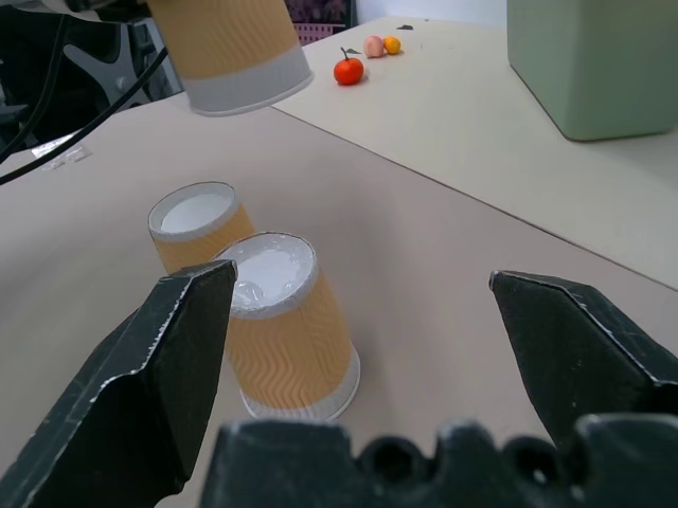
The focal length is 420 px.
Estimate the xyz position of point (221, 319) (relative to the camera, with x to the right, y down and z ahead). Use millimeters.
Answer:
(-24, 14, 91)

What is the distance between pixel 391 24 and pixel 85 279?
766 millimetres

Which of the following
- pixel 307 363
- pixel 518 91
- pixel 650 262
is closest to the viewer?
pixel 307 363

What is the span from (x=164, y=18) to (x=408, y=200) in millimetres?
232

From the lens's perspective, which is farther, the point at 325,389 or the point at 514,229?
the point at 514,229

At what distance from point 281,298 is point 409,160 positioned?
284 millimetres

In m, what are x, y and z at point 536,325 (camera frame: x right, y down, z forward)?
(0.041, 0.014, 0.083)

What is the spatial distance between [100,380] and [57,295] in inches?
13.66

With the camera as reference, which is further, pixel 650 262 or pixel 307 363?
pixel 650 262

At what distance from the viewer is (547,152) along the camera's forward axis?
389mm

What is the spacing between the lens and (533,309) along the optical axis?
85 millimetres

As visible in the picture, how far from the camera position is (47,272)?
37.1 centimetres

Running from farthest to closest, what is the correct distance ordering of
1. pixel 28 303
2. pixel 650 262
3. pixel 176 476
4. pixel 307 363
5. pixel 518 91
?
pixel 518 91 → pixel 28 303 → pixel 650 262 → pixel 307 363 → pixel 176 476

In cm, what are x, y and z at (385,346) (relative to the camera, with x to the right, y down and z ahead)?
(3.2, 5.6, 25.2)

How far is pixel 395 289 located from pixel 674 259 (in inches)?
7.08

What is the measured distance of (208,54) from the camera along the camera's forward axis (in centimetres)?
20.4

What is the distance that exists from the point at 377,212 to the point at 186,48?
0.201 metres

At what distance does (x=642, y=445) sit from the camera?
48 mm

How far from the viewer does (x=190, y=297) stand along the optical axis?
7.2 cm

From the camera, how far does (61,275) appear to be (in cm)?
36.3

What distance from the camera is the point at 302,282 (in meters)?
0.183

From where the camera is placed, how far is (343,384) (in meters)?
0.222

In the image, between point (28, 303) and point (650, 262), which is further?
point (28, 303)
